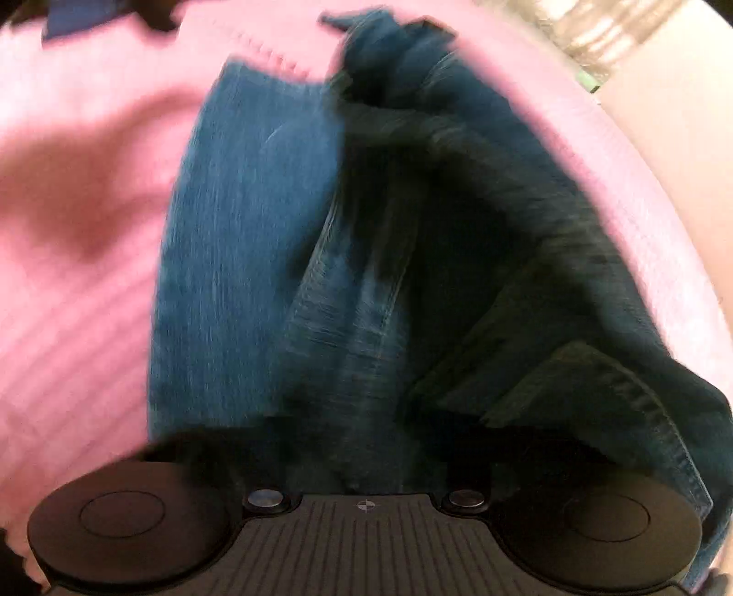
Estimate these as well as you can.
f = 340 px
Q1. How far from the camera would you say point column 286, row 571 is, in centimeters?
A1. 4.0 centimeters

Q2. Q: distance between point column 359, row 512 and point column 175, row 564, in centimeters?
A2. 3.6 centimeters

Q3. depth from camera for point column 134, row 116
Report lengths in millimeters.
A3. 149 millimeters

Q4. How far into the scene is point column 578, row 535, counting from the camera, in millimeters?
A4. 40 millimeters

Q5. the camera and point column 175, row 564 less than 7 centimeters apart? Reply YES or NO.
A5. YES

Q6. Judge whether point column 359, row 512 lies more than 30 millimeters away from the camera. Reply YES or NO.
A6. YES

